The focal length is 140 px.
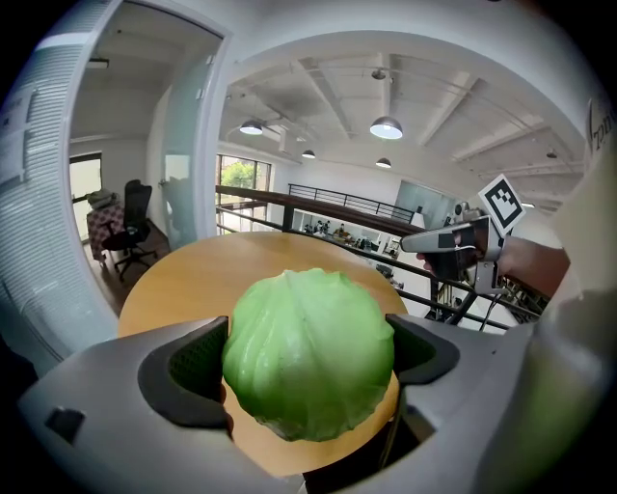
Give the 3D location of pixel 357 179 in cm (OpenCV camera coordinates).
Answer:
(216.2, -283.4, 584.2)

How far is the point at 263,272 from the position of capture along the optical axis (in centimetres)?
53.8

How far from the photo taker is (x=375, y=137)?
475.9cm

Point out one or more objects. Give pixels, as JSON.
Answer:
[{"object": "cabbage", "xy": [308, 352]}]

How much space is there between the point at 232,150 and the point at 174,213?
403.9 cm

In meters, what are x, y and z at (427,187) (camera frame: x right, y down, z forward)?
(4.898, -2.341, 4.714)

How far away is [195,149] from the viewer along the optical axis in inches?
32.79

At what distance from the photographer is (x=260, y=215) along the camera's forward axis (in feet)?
21.527

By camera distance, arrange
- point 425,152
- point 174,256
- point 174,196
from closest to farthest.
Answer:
point 174,256, point 174,196, point 425,152

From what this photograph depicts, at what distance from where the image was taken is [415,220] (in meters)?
4.470

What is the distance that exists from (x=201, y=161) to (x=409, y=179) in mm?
6735

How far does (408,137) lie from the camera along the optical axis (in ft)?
13.228

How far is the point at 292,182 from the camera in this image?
281.54 inches

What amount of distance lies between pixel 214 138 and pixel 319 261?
1.267 m

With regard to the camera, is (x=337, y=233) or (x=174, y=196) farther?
(x=337, y=233)

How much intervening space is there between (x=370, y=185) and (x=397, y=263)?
19.605ft

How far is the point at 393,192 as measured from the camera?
5388mm

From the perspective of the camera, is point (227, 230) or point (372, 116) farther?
point (372, 116)
